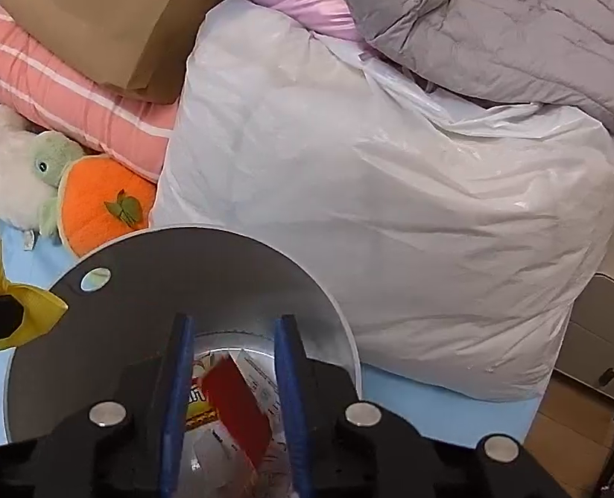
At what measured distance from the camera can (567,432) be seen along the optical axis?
2.941 feet

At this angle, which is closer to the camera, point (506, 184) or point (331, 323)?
point (331, 323)

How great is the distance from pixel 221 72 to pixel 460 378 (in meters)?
0.38

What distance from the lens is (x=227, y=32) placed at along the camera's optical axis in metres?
0.41

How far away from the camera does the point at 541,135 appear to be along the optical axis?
1.069ft

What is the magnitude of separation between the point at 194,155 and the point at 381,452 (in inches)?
15.74

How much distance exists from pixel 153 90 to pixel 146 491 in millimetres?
494

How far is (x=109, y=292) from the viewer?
0.32m

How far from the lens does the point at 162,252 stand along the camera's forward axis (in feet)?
1.03

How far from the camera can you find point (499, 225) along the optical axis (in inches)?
12.82

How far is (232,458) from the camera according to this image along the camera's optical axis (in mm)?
445

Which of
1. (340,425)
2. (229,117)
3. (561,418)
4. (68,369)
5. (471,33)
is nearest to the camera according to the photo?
(340,425)

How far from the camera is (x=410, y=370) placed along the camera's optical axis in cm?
45.1

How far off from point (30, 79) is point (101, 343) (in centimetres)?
47.0

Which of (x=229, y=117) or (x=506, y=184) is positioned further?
(x=229, y=117)

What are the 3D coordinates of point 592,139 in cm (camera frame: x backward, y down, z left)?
(-31.4, -8.2, -23.7)

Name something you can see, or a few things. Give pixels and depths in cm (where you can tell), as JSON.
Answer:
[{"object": "grey round bin", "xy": [308, 278], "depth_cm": 28.2}, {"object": "red paper box", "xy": [238, 409]}]

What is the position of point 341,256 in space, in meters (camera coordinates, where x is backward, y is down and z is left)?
(-0.388, 0.006, -0.029)
